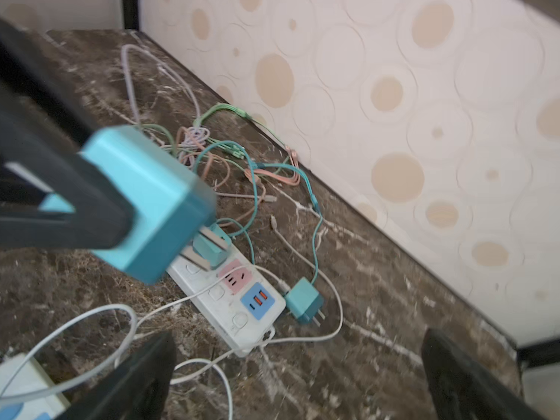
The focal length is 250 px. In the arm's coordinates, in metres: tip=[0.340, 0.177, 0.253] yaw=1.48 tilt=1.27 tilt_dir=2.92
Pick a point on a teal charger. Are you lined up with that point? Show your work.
Teal charger: at (171, 198)
Where the gripper would land, going straight down: (202, 418)
Gap right in the picture ≈ -0.056 m
Gap up in the picture ≈ 0.033 m
Picture right, in the arm's axes = (cos(yaw), sin(yaw)) = (cos(1.48), sin(1.48)) = (0.091, 0.996)
Picture up, in the arm's axes = (-sin(yaw), cos(yaw)) = (-0.996, 0.091)
Move = gap right · picture right + gap up · picture up = -0.056 · (0.091, 0.996) + 0.033 · (-0.996, 0.091) = (-0.038, -0.053) m
New position = tip + move = (0.340, 0.177) + (-0.038, -0.053) = (0.302, 0.124) m
Length of the move = √((-0.038)² + (-0.053)²) = 0.065 m
Lined up (within 0.02 m)? 0.065 ≥ 0.02, so no
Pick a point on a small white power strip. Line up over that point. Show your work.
Small white power strip: at (243, 304)
Where the gripper would land, going straight down: (202, 418)
Gap right in the picture ≈ 0.020 m
Gap up in the picture ≈ 0.100 m
Picture right, in the arm's axes = (cos(yaw), sin(yaw)) = (cos(1.48), sin(1.48)) = (0.091, 0.996)
Picture up, in the arm's axes = (-sin(yaw), cos(yaw)) = (-0.996, 0.091)
Move = gap right · picture right + gap up · picture up = 0.020 · (0.091, 0.996) + 0.100 · (-0.996, 0.091) = (-0.098, 0.029) m
New position = tip + move = (0.340, 0.177) + (-0.098, 0.029) = (0.242, 0.206) m
Length of the move = √((-0.098)² + 0.029²) = 0.102 m
Lined up before moving (within 0.02 m)? 0.102 ≥ 0.02, so no
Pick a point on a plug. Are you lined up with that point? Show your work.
Plug: at (305, 301)
Where the gripper would land, going straight down: (202, 418)
Gap right in the picture ≈ 0.104 m
Gap up in the picture ≈ 0.118 m
Picture right, in the arm's axes = (cos(yaw), sin(yaw)) = (cos(1.48), sin(1.48)) = (0.091, 0.996)
Picture up, in the arm's axes = (-sin(yaw), cos(yaw)) = (-0.996, 0.091)
Move = gap right · picture right + gap up · picture up = 0.104 · (0.091, 0.996) + 0.118 · (-0.996, 0.091) = (-0.108, 0.114) m
New position = tip + move = (0.340, 0.177) + (-0.108, 0.114) = (0.232, 0.291) m
Length of the move = √((-0.108)² + 0.114²) = 0.157 m
Lined up (within 0.02 m)? 0.157 ≥ 0.02, so no
